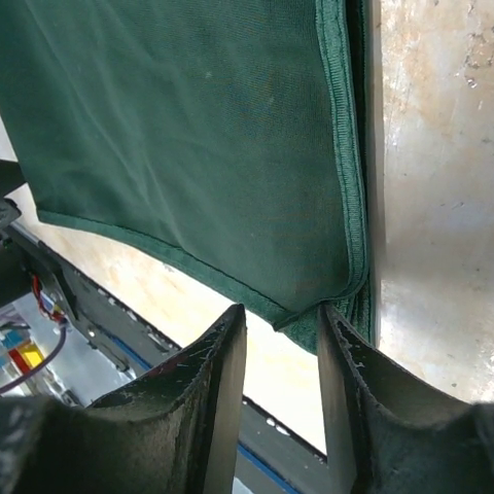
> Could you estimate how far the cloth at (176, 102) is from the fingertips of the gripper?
Approx. 9.0 cm
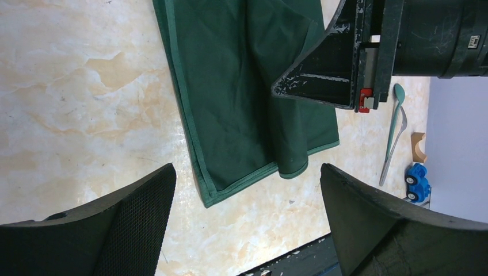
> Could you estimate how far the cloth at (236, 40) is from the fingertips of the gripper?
Approx. 19.1 cm
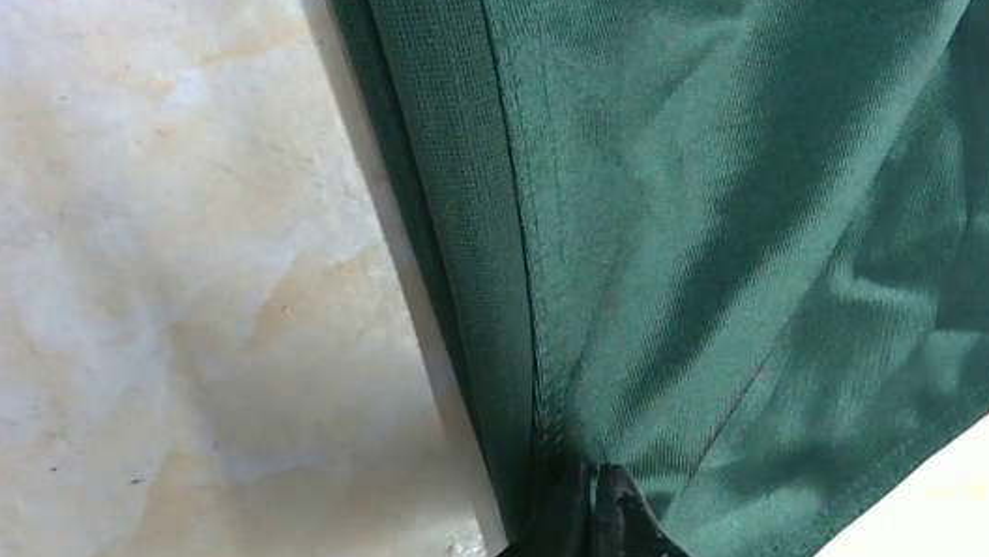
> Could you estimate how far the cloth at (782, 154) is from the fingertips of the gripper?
Approx. 7.1 cm
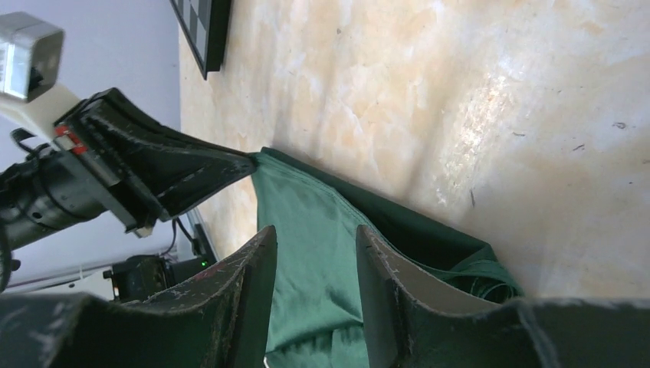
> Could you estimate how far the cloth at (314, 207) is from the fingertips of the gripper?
Approx. 10.1 cm
